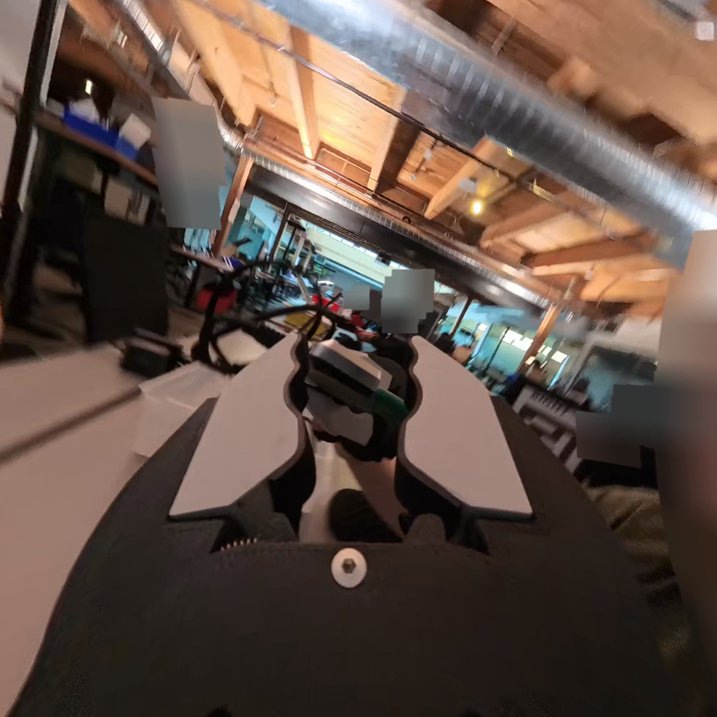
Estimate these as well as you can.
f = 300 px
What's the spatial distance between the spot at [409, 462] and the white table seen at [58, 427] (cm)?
55
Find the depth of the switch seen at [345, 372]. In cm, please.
16
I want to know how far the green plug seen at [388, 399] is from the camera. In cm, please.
18
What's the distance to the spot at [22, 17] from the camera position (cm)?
341
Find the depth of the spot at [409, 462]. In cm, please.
7
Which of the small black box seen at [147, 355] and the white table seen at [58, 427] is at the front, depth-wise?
white table
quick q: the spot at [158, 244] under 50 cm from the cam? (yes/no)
No.
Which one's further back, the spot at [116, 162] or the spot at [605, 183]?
spot at [605, 183]
